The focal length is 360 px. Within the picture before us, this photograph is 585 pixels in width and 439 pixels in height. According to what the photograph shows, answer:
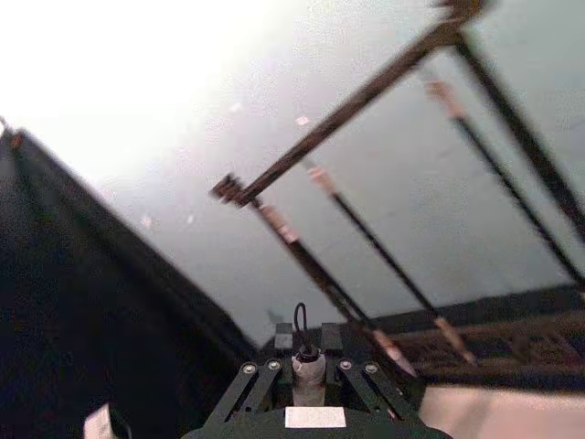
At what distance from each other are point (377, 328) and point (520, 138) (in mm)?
248

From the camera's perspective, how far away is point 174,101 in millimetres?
604

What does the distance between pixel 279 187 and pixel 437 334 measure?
1.106 ft

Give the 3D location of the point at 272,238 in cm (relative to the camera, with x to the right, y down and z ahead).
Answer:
(-3.4, 3.5, 69.6)

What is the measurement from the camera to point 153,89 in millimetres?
611

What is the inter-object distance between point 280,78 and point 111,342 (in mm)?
757

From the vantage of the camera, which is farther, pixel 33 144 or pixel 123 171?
pixel 33 144

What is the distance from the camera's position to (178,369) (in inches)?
36.83

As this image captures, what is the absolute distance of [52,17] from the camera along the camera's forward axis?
639mm

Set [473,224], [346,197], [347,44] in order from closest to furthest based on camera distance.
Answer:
[347,44]
[473,224]
[346,197]

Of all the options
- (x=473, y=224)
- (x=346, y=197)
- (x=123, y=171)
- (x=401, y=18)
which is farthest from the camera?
(x=123, y=171)

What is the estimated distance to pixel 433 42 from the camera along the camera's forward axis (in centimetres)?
21.1

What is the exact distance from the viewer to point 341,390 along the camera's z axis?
0.13 meters

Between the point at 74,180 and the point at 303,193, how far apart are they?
71.9cm

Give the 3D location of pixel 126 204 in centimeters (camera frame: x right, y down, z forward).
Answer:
(-42.7, -4.0, 93.4)

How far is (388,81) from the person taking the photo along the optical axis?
0.24 m

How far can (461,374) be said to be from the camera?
431 millimetres

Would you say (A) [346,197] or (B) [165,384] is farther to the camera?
(B) [165,384]

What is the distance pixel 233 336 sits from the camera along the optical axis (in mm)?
1038

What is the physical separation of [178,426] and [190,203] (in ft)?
1.84

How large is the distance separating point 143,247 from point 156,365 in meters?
0.31

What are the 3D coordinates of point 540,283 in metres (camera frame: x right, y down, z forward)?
(0.318, 0.080, 0.454)

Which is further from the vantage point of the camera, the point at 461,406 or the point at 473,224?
the point at 473,224
